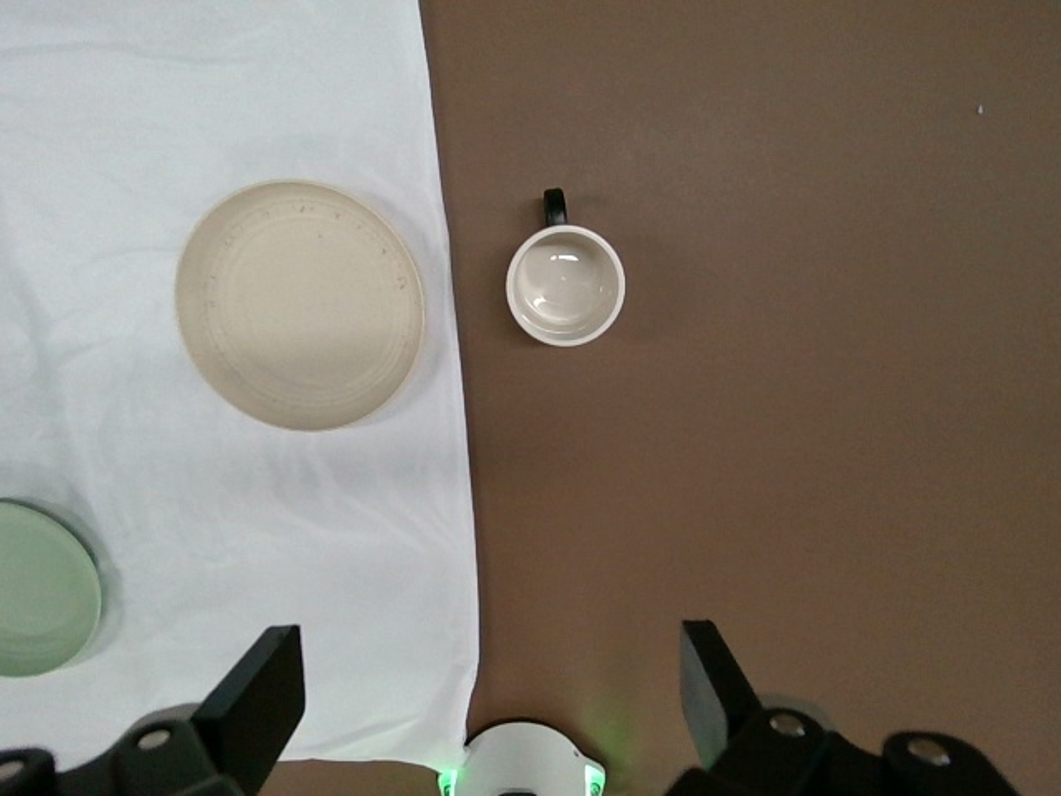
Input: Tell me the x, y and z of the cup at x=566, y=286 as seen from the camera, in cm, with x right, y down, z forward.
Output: (2.9, -10.5, 58.8)
